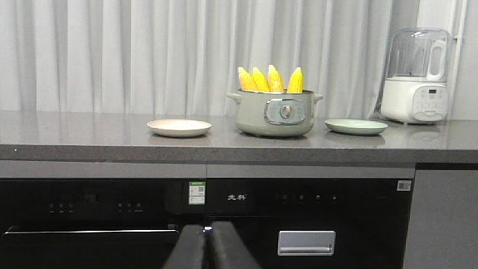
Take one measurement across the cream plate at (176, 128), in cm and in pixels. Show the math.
Real span ≈ 17.4 cm
Opposite edges: (149, 128), (209, 128)
Apparent span = 209 - 149 = 60 px
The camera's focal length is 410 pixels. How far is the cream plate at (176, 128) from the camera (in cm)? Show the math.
Depth = focal length * real span / apparent span = 410 * 17.4 / 60 = 118.9 cm
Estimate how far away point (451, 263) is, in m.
1.232
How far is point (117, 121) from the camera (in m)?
1.445
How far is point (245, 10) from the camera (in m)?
1.638
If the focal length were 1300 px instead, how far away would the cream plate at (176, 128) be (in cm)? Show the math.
Depth = focal length * real span / apparent span = 1300 * 17.4 / 60 = 377.0 cm
